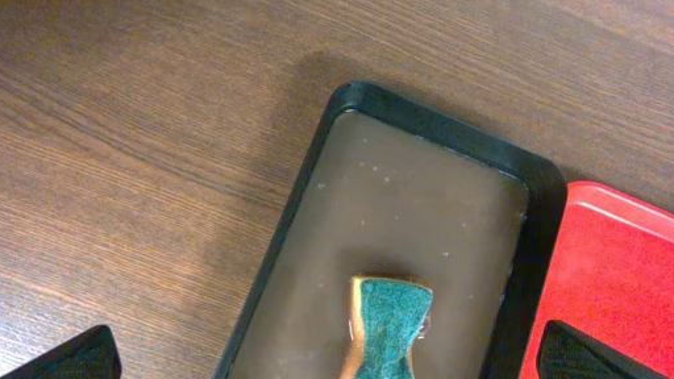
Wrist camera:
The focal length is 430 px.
Prompt: Could you estimate how far the point at (469,30) is from the camera? Use cm. Tell me briefly.
Response: Estimated at 37.9 cm.

Prompt: Could you estimate how far the point at (26,192) is from the camera? Use cm. Tell me briefly.
Response: Estimated at 29.6 cm.

Prompt: Could you estimate how far the point at (553,213) is from the camera? Use cm. Tell me briefly.
Response: Estimated at 31.7 cm.

Prompt: Could you estimate how far the sponge near (386,345) is from the camera? Use cm. Tell me briefly.
Response: Estimated at 28.2 cm.

Prompt: Could you estimate how far the point at (392,266) is from the camera? Use cm. Tell me briefly.
Response: Estimated at 32.2 cm.

